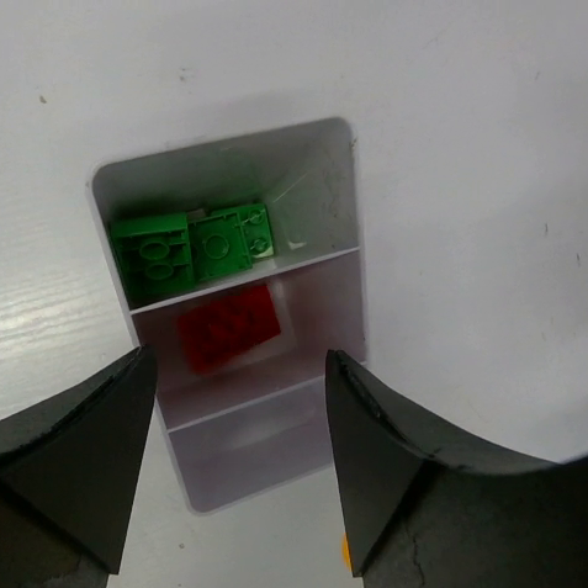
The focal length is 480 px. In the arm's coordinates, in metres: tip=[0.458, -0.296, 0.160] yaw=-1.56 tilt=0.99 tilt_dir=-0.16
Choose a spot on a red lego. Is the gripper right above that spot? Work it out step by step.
Red lego: pixel (217, 332)
Where the gripper would land: (200, 350)
Error right in the image ≈ 0.009 m
Error up in the image ≈ 0.009 m
Image right, in the arm's axes = (cos(yaw), sin(yaw)) = (cos(-1.56), sin(-1.56)) = (0.011, -1.000)
Image up, in the arm's axes = (-sin(yaw), cos(yaw)) = (1.000, 0.011)
Move = error right × image right + error up × image up = 0.009 × (0.011, -1.000) + 0.009 × (1.000, 0.011) = (0.009, -0.009) m
New position = tip + move = (0.458, -0.296) + (0.009, -0.009) = (0.467, -0.305) m
Length of the move = √(0.009² + (-0.009)²) = 0.013 m
Lined up (within 0.02 m)? 0.013 < 0.02, so yes
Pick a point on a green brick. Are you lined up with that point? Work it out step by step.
Green brick: pixel (152, 247)
Where the gripper would land: (200, 350)
Error right in the image ≈ -0.025 m
Error up in the image ≈ 0.047 m
Image right, in the arm's axes = (cos(yaw), sin(yaw)) = (cos(-1.56), sin(-1.56)) = (0.011, -1.000)
Image up, in the arm's axes = (-sin(yaw), cos(yaw)) = (1.000, 0.011)
Move = error right × image right + error up × image up = -0.025 × (0.011, -1.000) + 0.047 × (1.000, 0.011) = (0.047, 0.026) m
New position = tip + move = (0.458, -0.296) + (0.047, 0.026) = (0.505, -0.270) m
Length of the move = √(0.047² + 0.026²) = 0.054 m
Lined up (within 0.02 m)? 0.054 ≥ 0.02, so no
